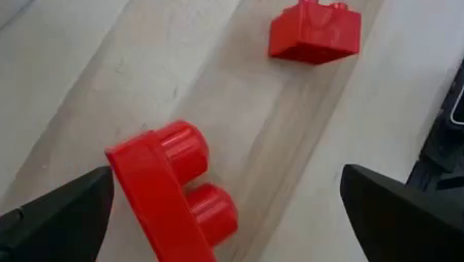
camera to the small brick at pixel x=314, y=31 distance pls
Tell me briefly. I'd estimate 14.4 cm.
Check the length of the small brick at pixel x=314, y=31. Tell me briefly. I'd put the small brick at pixel x=314, y=31 at 4.1 cm.
